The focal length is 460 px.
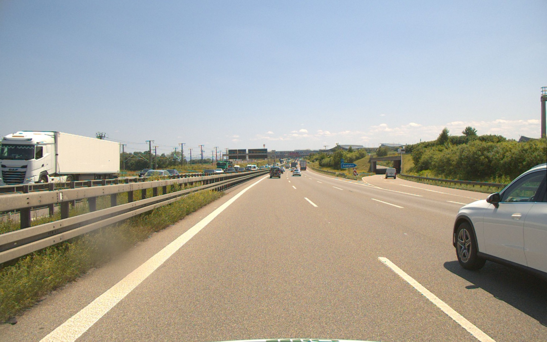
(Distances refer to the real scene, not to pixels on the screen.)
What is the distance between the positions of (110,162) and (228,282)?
41136mm

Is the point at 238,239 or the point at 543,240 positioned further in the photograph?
the point at 238,239

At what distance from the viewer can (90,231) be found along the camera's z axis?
7.91 meters

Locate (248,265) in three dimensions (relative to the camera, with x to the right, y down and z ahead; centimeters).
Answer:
(-48, 149, 744)

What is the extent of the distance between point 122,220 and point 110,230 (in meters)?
1.17

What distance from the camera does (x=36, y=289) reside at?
5118 mm

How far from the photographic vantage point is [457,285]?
20.2 feet

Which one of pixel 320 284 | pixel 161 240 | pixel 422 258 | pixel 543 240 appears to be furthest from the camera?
pixel 161 240

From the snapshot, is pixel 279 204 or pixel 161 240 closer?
pixel 161 240

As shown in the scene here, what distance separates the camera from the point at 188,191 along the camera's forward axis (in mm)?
17894

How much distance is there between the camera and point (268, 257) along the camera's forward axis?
8.10 m

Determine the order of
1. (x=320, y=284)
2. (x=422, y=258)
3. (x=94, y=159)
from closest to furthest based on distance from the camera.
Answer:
1. (x=320, y=284)
2. (x=422, y=258)
3. (x=94, y=159)

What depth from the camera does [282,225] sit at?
12.7 meters

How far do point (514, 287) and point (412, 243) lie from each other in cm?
394

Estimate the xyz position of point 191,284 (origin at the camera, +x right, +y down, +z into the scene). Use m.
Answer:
(-1.15, 1.47, 6.11)

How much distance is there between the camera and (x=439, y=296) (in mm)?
5691

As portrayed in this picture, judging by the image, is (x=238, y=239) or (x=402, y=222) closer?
(x=238, y=239)

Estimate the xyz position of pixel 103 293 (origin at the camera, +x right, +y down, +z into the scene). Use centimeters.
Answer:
(-212, 145, 559)

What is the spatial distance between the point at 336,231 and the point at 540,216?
254 inches

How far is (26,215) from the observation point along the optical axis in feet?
21.6

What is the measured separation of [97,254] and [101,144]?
3748 centimetres

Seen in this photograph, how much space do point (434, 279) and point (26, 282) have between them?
17.1 feet

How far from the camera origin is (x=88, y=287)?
19.2 feet
